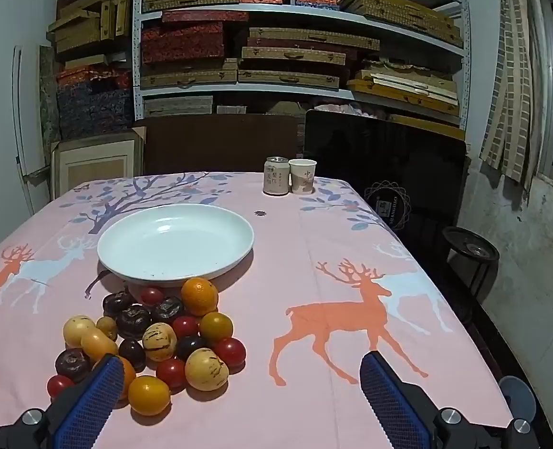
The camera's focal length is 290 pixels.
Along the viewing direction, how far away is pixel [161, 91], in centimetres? 142.5 centimetres
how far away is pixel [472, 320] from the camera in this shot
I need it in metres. 1.415 metres
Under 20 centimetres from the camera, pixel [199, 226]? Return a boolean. false
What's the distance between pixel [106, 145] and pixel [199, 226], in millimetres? 1286 millimetres
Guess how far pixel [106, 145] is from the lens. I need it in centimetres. 143.1 centimetres
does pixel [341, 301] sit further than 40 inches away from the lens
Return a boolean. false
